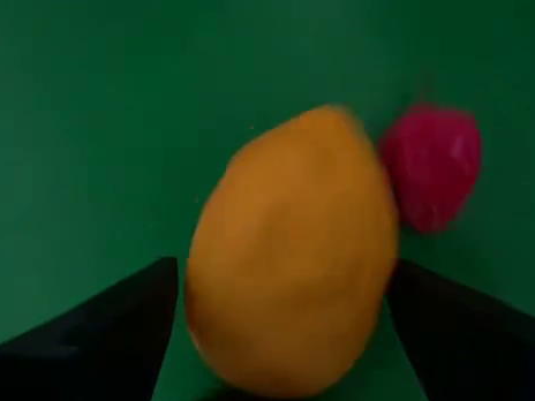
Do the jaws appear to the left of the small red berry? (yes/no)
Yes
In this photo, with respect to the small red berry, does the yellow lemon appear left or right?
Left
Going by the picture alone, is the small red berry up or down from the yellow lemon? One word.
Up
